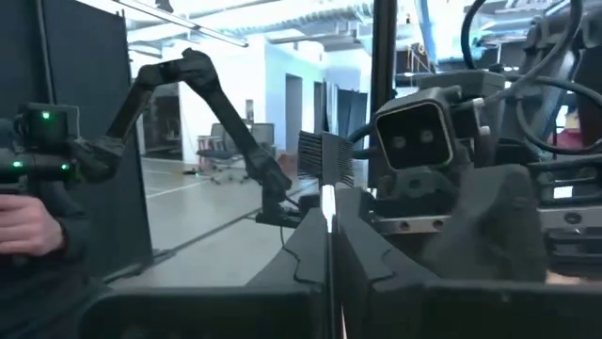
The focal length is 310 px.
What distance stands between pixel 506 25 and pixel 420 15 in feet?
3.807

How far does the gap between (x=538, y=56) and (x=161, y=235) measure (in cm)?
295.9

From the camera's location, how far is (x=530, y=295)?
0.116 feet

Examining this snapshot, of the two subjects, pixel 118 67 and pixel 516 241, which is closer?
pixel 516 241

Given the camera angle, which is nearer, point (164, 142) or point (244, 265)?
point (244, 265)

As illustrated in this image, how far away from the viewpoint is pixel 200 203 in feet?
12.303

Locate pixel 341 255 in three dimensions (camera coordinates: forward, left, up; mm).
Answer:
(83, -12, -23)

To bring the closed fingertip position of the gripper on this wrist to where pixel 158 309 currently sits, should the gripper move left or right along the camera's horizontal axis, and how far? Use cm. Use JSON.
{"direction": "left", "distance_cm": 2.7}

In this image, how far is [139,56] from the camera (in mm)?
4879

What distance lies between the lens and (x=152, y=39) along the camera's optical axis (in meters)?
4.886

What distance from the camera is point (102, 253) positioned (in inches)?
77.27

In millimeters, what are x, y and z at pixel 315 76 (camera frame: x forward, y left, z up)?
(5334, -305, 1651)

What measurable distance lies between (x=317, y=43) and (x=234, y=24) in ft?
4.631

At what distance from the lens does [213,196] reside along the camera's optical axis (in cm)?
409.7

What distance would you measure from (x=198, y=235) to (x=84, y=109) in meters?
1.399

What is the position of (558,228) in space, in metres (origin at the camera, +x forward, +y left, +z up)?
(0.145, -0.125, -0.028)

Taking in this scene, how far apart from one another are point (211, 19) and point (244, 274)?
438.4 centimetres

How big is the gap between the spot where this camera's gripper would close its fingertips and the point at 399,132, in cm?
11.5

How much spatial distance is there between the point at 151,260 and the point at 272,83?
12.320 ft

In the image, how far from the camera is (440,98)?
0.186 meters

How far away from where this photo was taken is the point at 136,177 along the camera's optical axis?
214.7 centimetres

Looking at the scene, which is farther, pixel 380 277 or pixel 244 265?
pixel 244 265

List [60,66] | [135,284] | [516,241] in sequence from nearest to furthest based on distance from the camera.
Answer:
[516,241] → [60,66] → [135,284]

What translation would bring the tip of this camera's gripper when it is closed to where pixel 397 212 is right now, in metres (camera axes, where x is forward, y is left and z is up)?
(0.082, -0.052, -0.007)

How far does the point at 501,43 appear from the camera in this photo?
4.281m

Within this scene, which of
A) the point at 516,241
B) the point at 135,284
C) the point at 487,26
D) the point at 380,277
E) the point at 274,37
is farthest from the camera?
the point at 274,37

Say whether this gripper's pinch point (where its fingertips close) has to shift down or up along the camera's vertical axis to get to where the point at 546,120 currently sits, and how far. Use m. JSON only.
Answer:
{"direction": "up", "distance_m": 0.067}
